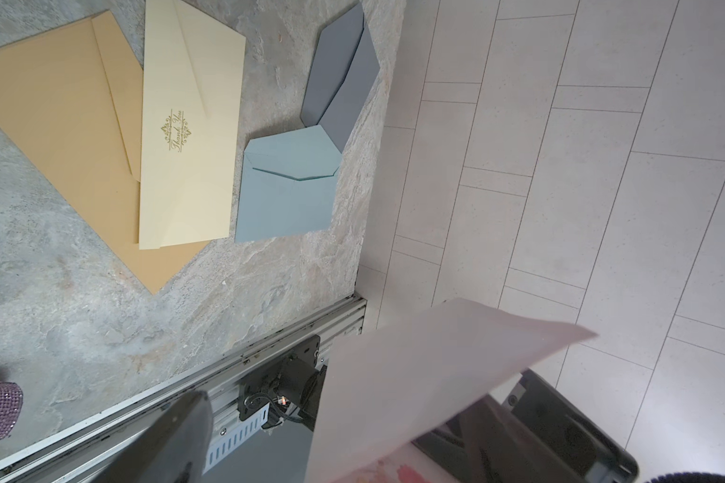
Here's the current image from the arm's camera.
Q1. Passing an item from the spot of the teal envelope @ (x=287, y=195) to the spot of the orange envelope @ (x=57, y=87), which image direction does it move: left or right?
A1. Left.

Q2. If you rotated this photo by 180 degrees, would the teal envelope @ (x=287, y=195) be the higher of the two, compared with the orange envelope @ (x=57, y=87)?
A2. Yes.

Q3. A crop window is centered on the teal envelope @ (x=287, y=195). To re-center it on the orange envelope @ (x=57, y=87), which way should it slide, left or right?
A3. Left.

